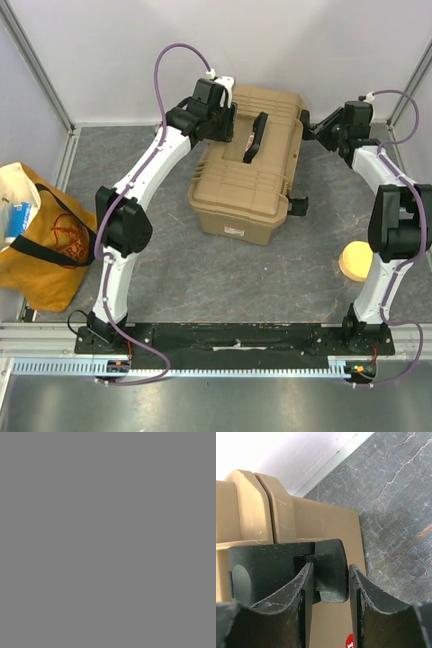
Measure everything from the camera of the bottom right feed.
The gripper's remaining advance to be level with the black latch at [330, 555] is 1.1 centimeters.
